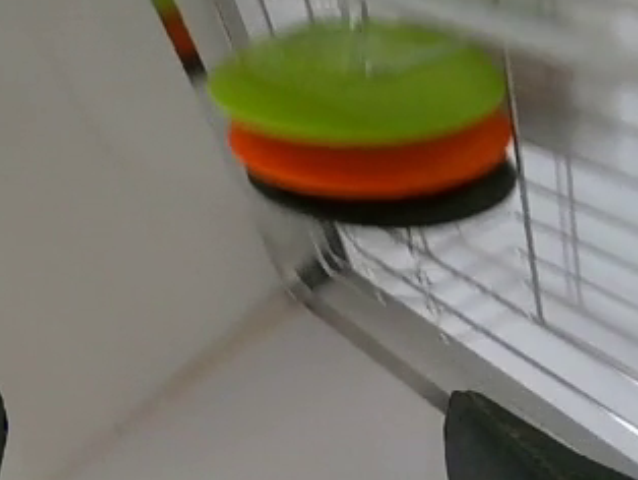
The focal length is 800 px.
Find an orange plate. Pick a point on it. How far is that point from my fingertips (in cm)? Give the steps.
Where the fingertips would meet: at (220, 406), depth: about 14.9 cm
Orange plate: at (419, 167), depth: about 37.1 cm
Forward = object depth - fingertip depth = 37.1 - 14.9 = 22.2 cm
Right of the fingertips: about 8.5 cm
Down from the fingertips: about -8.6 cm
Distance = sqrt(forward^2 + right^2 + down^2) = sqrt(22.2^2 + 8.5^2 + (-8.6)^2) = 25.3 cm
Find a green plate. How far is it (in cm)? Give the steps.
Pixel: (334, 84)
Opposite edges: (210, 90), (502, 79)
Apparent size = sqrt((502 - 210)^2 + (90 - 79)^2) = 292 px
Real size: about 14.1 cm
Distance from the camera = focal length * real size / apparent size = 800 * 14.1 / 292 = 38.6 cm
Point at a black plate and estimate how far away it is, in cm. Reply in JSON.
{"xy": [488, 192], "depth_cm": 40.4}
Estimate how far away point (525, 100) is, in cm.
43.7
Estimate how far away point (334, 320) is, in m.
0.848
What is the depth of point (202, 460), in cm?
78.2
